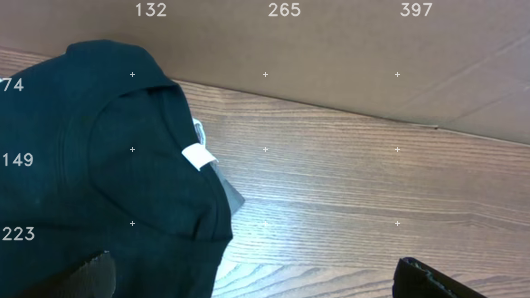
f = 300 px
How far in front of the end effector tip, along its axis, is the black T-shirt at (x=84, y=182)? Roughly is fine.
15 centimeters.
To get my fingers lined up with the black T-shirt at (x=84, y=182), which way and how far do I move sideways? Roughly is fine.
15 centimeters left.
